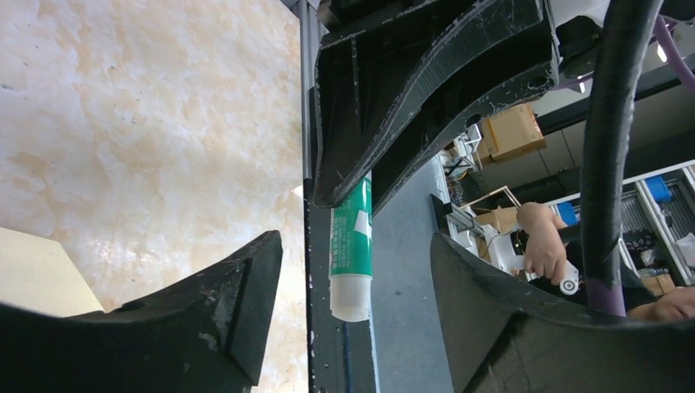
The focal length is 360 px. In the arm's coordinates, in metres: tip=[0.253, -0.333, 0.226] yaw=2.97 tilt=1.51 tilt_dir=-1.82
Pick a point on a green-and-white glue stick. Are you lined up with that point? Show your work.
Green-and-white glue stick: at (351, 217)
Going straight down, the gripper lands at: (332, 250)
Error right in the picture: about 0.004 m
Error up in the picture: about 0.016 m
Picture right, in the arm's axes = (cos(yaw), sin(yaw)) = (cos(2.97), sin(2.97)) = (-0.985, 0.171)
Picture up, in the arm's axes = (-sin(yaw), cos(yaw)) = (-0.171, -0.985)
Move = error right * picture right + error up * picture up = 0.004 * (-0.985, 0.171) + 0.016 * (-0.171, -0.985) = (-0.007, -0.015) m
Goal = tip + move = (0.253, -0.333) + (-0.007, -0.015) = (0.246, -0.348) m
Length of the move = sqrt((-0.007)^2 + (-0.015)^2) = 0.017 m
Lined up (within 0.02 m)? 0.017 < 0.02, so yes
